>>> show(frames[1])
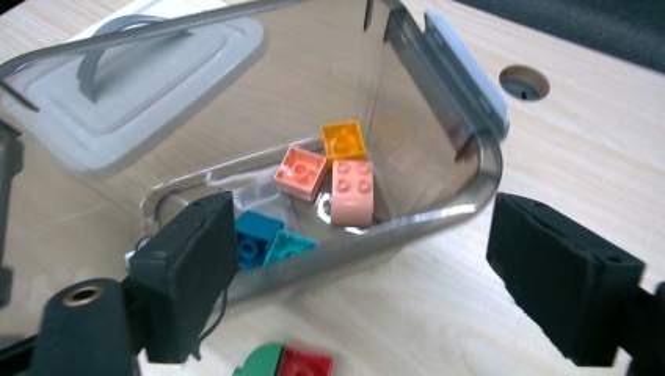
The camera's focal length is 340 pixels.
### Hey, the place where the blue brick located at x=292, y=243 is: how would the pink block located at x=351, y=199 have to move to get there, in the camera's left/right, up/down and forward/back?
left: 4.4 centimetres, then down: 3.1 centimetres, then back: 1.2 centimetres

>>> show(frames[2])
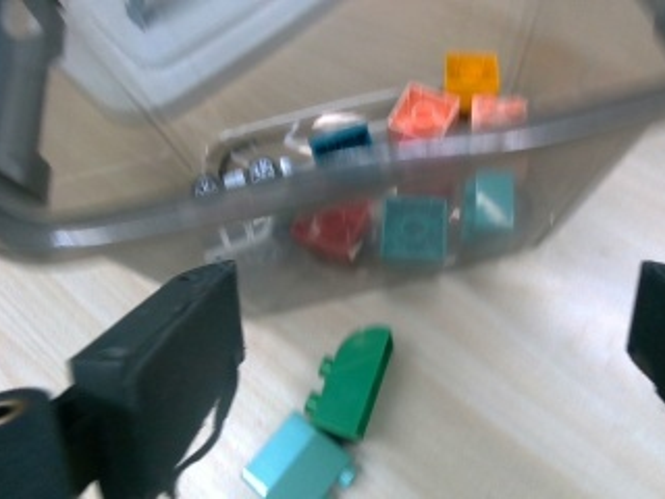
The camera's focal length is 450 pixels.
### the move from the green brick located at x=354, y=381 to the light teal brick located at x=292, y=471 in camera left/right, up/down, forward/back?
left: 2.3 centimetres, then down: 3.1 centimetres, then back: 1.3 centimetres

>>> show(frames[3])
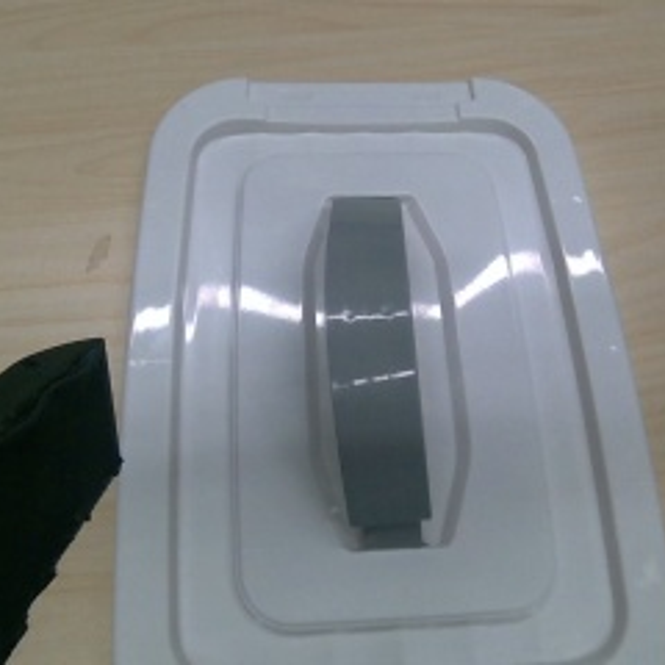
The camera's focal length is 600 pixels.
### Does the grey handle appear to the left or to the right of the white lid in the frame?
right

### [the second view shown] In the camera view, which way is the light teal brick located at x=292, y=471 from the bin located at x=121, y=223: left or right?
right

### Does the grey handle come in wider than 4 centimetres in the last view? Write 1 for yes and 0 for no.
0

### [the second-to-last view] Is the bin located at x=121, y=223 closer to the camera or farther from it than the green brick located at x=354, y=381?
closer

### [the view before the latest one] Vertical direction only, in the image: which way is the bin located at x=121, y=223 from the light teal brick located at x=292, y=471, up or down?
up

